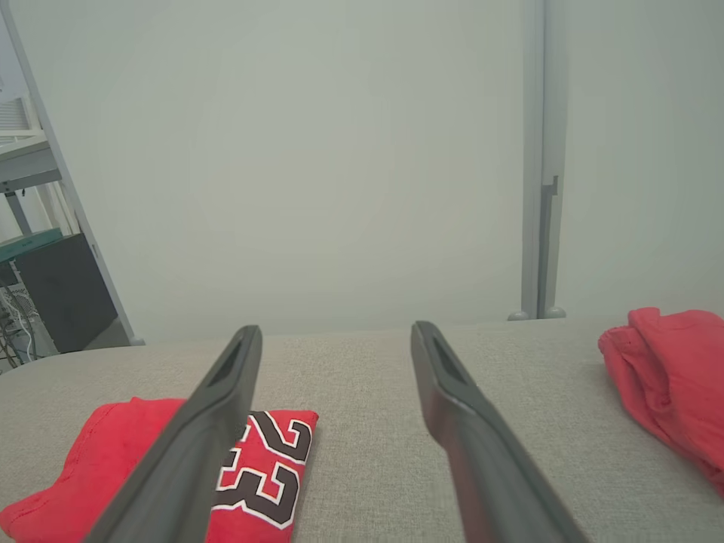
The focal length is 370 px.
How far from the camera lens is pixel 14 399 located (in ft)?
1.445

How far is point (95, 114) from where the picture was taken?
29.76 inches

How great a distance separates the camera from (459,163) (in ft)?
2.349

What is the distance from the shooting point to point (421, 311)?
814 mm

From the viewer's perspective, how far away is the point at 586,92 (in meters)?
0.658

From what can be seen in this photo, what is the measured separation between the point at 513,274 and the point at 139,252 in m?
0.839

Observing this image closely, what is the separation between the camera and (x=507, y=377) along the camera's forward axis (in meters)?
0.365

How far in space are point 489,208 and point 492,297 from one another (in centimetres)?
18.4

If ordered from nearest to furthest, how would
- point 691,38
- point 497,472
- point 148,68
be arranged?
1. point 497,472
2. point 691,38
3. point 148,68

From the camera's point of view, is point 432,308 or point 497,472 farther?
point 432,308

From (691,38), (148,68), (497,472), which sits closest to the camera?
(497,472)

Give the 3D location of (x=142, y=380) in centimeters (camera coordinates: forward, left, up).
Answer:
(44.2, 28.1, -13.9)

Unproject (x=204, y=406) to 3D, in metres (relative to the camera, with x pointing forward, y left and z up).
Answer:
(0.072, 0.032, -0.028)

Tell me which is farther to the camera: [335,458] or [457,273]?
[457,273]

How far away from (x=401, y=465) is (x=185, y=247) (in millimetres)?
740

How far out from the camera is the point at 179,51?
0.701m

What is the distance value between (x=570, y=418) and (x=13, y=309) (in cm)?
183.2

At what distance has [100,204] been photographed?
2.694ft

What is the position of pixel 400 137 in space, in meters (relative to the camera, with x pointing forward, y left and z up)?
(0.712, -0.068, 0.245)

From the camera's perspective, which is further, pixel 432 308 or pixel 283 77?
pixel 432 308

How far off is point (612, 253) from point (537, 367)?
1.586 ft

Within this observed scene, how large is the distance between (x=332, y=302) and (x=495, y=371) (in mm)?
500

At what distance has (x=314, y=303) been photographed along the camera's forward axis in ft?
2.757
